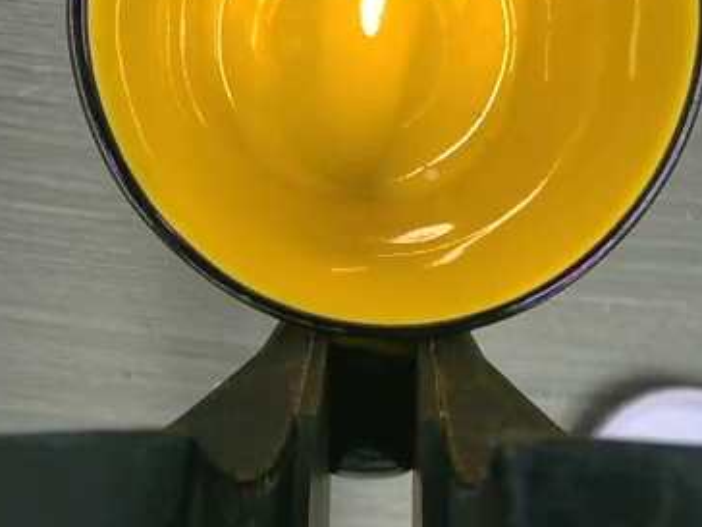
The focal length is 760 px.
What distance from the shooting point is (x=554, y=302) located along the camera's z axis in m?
0.253

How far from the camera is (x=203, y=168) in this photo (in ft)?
0.381

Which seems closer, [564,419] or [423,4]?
[423,4]

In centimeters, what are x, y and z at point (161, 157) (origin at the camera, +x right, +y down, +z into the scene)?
(-2.7, -1.5, 10.8)

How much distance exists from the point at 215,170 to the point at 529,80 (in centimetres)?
5.6

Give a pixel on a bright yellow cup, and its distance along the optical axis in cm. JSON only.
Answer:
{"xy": [388, 27], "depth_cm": 12.9}

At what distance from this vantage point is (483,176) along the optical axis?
0.129 metres

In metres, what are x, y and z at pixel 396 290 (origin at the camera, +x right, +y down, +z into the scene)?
(0.007, 0.004, 0.113)

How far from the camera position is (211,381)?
0.834 feet

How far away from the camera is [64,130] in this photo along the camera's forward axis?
254 mm

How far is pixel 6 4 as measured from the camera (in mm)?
254

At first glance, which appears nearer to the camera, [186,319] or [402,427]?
[402,427]

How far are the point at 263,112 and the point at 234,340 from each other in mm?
137

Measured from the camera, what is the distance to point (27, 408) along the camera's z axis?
10.01 inches

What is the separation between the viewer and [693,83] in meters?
0.103

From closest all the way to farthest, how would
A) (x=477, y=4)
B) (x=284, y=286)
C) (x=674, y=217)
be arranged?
(x=284, y=286) < (x=477, y=4) < (x=674, y=217)

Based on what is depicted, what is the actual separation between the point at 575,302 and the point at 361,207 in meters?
0.145

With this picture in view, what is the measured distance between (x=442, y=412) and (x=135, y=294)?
18.6cm
